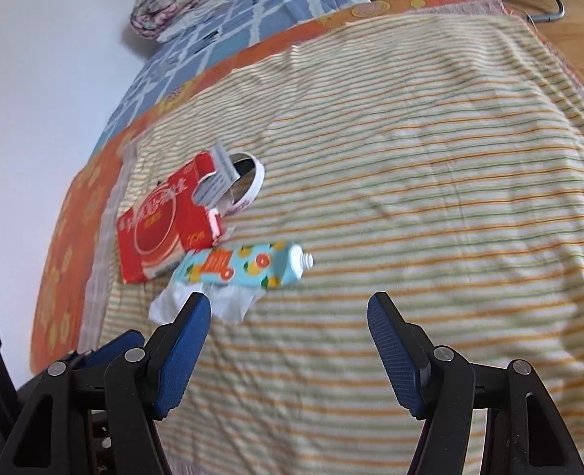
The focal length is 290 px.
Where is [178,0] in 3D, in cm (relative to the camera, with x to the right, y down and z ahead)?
(-46.2, -95.5, 81.0)

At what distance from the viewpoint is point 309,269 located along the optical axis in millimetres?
198

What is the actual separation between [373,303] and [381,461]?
4.31 inches

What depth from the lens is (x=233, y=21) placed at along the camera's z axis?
62.9 cm

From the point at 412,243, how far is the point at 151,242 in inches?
8.88

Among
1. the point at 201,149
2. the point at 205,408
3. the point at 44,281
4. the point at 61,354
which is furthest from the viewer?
the point at 44,281

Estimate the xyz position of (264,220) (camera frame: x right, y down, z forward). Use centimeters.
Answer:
(-2.2, -1.4, 23.2)

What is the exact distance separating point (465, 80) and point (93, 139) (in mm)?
1130

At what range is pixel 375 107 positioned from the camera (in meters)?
0.225

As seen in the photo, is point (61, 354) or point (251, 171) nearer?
point (251, 171)

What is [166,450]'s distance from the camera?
7.60 inches

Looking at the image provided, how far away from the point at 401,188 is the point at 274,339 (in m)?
0.135

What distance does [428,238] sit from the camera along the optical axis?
0.167 meters

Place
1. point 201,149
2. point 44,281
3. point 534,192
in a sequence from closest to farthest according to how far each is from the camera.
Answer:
point 534,192 < point 201,149 < point 44,281

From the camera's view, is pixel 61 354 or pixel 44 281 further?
pixel 44 281

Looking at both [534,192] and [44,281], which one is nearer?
[534,192]

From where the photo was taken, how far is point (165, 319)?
0.204 m

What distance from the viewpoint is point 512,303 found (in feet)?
0.416

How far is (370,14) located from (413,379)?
1.471ft

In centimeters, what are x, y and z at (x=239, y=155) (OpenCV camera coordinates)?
(-5.0, -7.7, 26.3)

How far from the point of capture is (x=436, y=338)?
142 millimetres

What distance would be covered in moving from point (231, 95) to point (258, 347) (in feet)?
1.015

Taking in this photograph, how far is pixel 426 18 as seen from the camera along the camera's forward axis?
240mm
